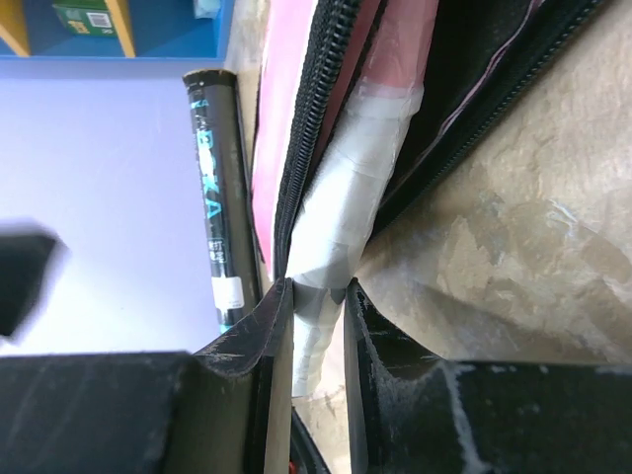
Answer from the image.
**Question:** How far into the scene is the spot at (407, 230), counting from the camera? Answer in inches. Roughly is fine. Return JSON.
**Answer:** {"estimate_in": 6}

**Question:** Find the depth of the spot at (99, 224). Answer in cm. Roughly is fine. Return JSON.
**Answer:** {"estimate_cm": 62}

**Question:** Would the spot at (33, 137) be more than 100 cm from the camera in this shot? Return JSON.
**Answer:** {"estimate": false}

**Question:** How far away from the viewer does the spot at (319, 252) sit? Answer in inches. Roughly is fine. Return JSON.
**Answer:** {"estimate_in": 5}

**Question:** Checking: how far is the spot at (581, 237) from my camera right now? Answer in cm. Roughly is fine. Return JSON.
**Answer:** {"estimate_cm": 9}

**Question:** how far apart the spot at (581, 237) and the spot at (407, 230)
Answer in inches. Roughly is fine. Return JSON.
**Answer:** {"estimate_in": 3}

